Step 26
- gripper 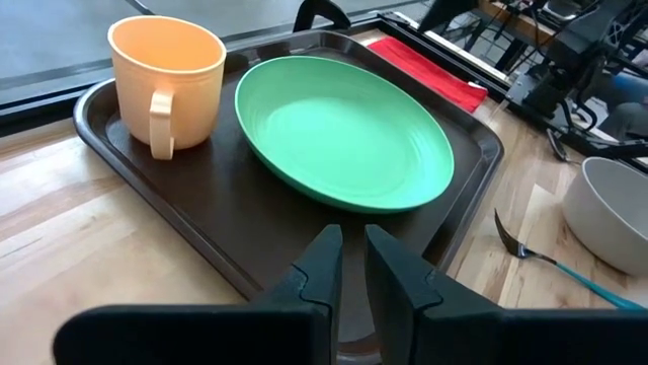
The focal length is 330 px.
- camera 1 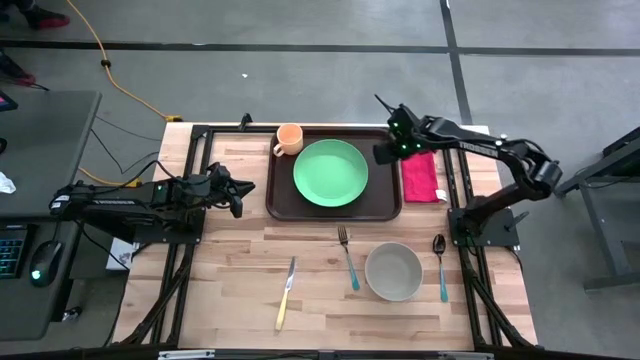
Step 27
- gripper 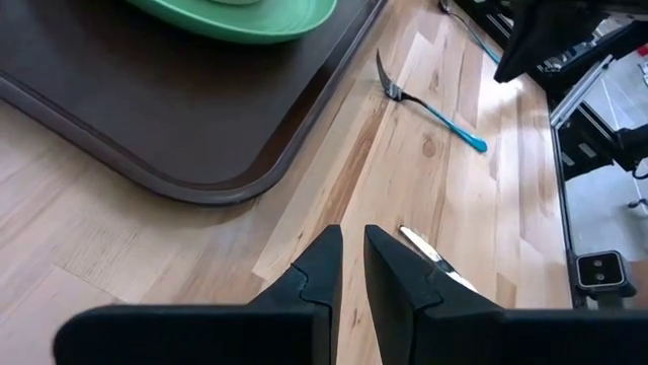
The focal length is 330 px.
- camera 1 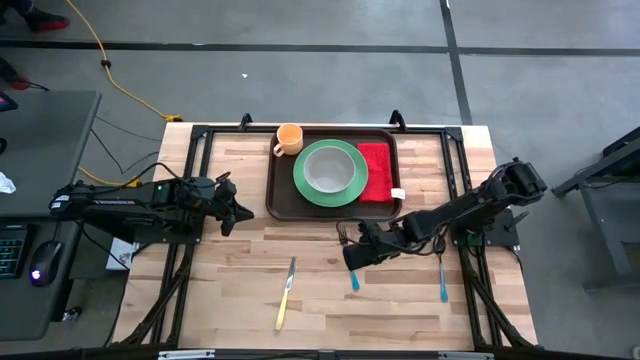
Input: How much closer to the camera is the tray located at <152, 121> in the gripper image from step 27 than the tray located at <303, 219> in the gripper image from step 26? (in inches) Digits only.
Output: 3.8
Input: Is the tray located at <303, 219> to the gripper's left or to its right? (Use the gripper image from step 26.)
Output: left
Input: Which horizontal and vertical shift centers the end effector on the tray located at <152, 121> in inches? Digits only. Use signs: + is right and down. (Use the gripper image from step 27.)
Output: -4.8, -0.9
